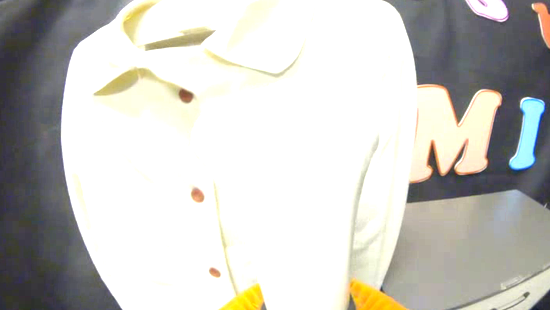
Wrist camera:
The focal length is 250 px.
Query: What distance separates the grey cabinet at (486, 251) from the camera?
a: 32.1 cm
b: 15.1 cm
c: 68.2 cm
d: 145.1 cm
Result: a
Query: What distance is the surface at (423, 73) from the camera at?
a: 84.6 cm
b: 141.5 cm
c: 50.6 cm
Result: c
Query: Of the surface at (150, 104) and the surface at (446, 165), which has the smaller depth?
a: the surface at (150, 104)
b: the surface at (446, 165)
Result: a
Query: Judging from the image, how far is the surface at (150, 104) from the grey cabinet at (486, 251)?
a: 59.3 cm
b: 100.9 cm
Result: a
